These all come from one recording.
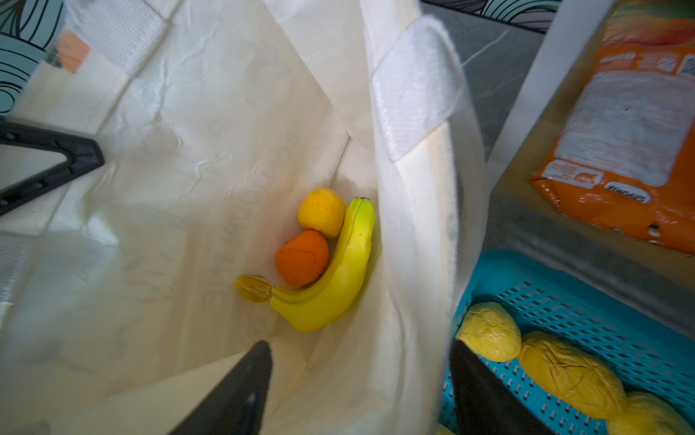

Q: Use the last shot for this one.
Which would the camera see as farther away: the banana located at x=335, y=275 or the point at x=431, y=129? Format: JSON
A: {"estimate": "banana located at x=335, y=275"}
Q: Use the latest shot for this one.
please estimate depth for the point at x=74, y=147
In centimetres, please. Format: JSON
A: {"estimate_cm": 14.4}
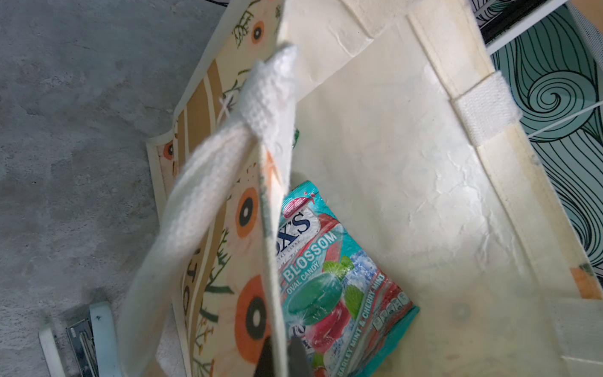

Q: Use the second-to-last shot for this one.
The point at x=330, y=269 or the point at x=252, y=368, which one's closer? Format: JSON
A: {"estimate": "point at x=252, y=368"}
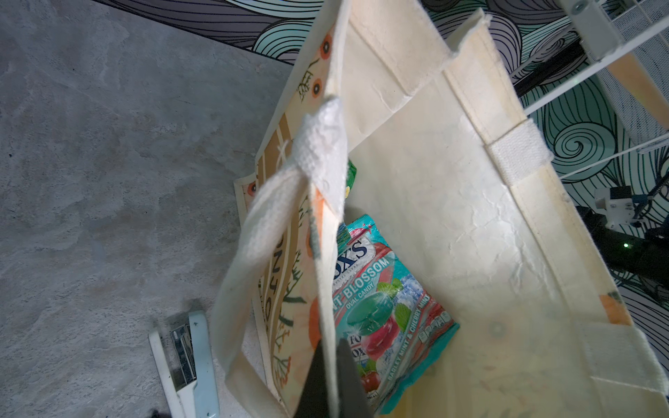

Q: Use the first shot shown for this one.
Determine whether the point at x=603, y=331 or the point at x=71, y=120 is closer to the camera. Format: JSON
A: {"estimate": "point at x=71, y=120"}
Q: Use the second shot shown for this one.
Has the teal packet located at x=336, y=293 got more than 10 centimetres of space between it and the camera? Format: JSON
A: {"estimate": true}
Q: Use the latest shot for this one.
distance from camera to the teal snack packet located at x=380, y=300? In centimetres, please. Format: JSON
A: {"estimate_cm": 25.4}
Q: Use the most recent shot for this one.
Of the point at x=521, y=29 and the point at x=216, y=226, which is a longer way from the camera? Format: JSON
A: {"estimate": "point at x=521, y=29"}
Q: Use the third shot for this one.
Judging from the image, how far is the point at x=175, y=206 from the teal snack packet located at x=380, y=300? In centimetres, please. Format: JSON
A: {"estimate_cm": 27.8}
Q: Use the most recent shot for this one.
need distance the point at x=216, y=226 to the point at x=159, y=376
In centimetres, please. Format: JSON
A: {"estimate_cm": 16.3}
